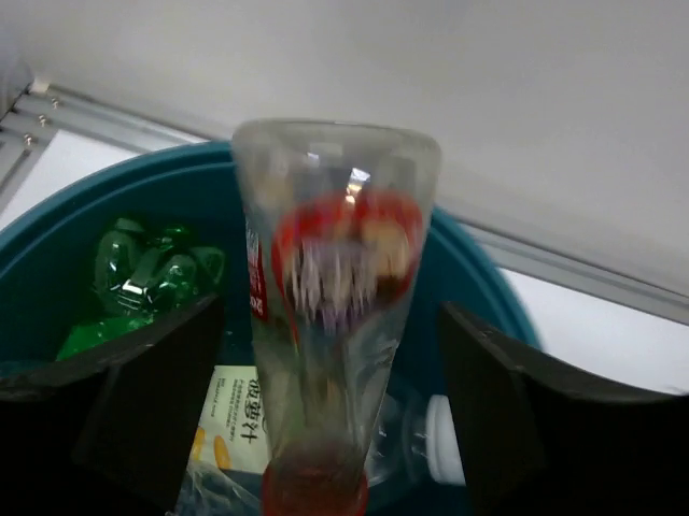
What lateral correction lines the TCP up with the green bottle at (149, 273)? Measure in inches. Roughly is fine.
That's 3 inches left.
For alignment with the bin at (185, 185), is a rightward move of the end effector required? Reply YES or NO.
NO
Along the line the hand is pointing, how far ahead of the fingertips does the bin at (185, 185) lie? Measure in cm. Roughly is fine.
6 centimetres ahead.
